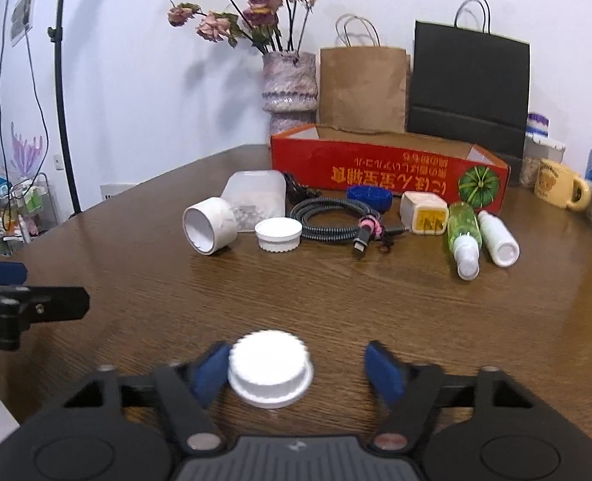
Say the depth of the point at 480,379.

About 0.072 m.

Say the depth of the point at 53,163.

About 1.290 m.

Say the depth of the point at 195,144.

About 0.957 m.

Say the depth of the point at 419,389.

About 0.073 m.

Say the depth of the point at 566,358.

About 0.144 m.

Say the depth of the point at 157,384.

About 0.074 m.

